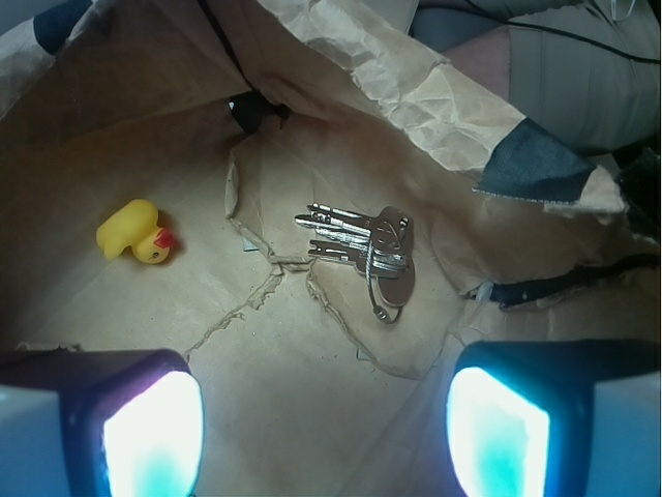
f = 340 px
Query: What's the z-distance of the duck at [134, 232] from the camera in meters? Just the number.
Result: 0.151
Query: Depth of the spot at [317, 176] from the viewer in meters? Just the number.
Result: 0.186
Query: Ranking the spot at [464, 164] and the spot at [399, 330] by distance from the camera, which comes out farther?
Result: spot at [399, 330]
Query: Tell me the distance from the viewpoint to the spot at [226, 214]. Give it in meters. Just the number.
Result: 0.165
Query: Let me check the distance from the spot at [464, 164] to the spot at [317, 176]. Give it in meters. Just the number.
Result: 0.114
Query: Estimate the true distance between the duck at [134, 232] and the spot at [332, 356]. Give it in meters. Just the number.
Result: 0.107
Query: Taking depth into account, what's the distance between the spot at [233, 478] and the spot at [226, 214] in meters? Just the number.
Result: 0.118
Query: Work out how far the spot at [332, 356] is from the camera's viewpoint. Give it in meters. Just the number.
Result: 0.162
